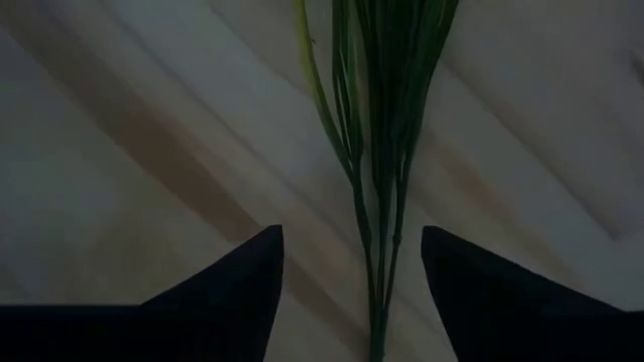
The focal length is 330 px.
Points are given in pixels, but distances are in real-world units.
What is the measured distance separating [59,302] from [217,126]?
0.151 metres

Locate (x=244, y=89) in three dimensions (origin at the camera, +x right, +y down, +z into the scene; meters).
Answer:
(-0.041, -0.047, 0.166)

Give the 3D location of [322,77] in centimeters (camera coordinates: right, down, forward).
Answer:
(-0.1, -5.1, 15.8)

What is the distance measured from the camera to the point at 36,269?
199mm

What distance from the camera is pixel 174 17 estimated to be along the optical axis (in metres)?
0.168

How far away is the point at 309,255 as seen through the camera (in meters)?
0.169

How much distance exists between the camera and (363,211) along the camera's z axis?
0.525 feet

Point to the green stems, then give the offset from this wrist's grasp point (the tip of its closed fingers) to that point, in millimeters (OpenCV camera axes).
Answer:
(377, 151), offset (15, -33, 45)

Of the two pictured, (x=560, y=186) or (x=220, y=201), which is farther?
(x=220, y=201)

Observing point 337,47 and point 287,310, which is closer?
point 337,47

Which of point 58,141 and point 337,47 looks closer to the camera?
point 337,47

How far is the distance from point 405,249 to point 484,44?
10.1cm

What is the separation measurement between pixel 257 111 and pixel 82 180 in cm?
11.3

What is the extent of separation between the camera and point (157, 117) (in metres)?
0.175

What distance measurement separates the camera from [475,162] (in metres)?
0.151

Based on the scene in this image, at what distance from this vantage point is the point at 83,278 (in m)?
0.194

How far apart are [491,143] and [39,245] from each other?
260 mm

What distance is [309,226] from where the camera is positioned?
0.550 ft
